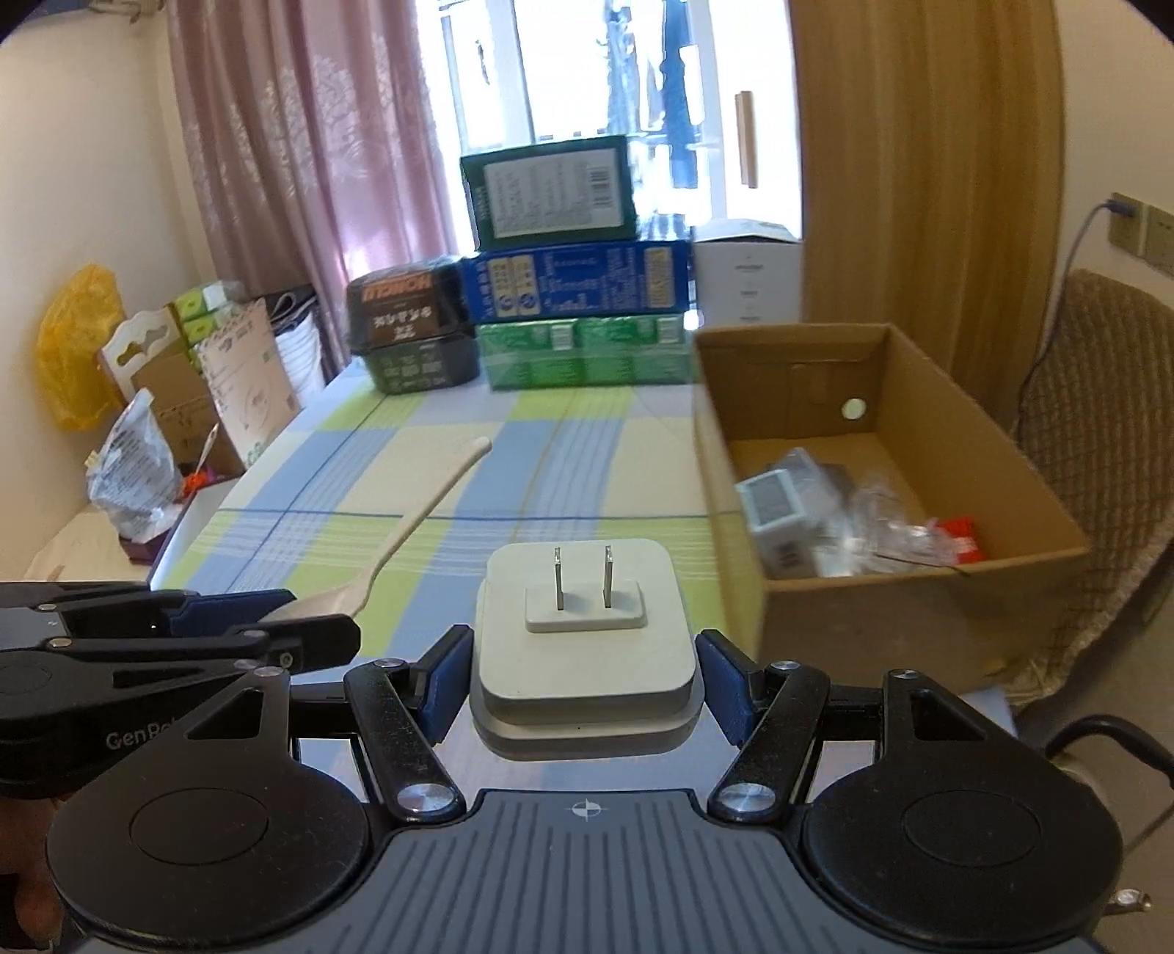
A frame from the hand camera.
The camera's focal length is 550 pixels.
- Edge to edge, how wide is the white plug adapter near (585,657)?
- 4.9 centimetres
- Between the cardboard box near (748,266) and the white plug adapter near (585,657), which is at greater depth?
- the cardboard box
